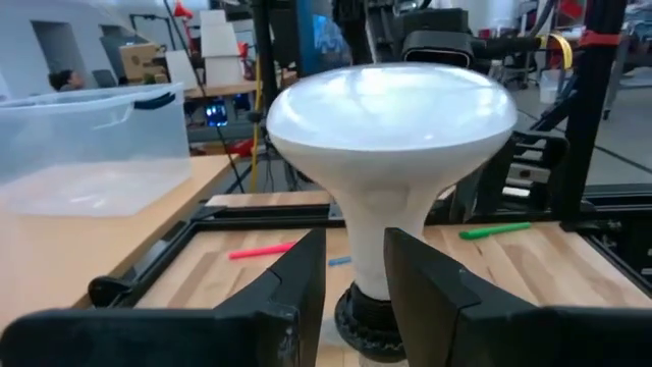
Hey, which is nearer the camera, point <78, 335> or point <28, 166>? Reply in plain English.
The closer one is point <78, 335>.
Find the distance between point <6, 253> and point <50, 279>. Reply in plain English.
That's roughly 7.4 inches.
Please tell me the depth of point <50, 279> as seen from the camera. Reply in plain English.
20.9 inches from the camera.
